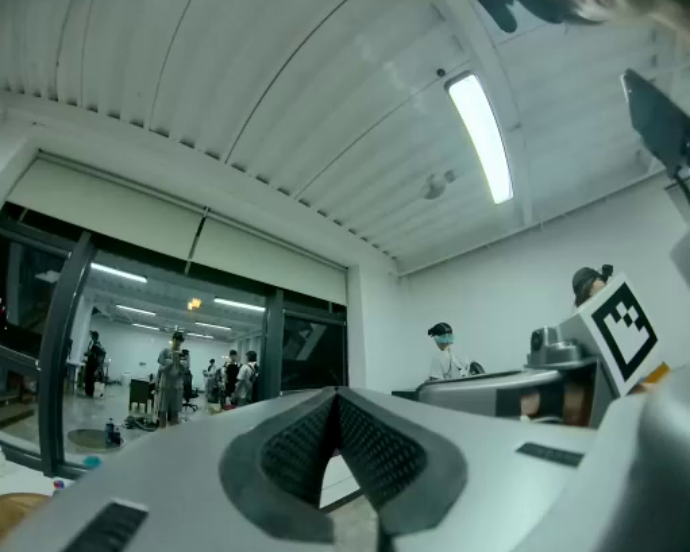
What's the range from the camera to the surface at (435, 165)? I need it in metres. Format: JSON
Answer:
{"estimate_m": 1.45}
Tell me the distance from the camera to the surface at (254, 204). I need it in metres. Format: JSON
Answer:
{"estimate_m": 1.50}
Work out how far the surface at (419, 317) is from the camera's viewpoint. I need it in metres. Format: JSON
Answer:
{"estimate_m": 2.61}
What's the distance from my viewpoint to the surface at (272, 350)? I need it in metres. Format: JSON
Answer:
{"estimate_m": 1.52}
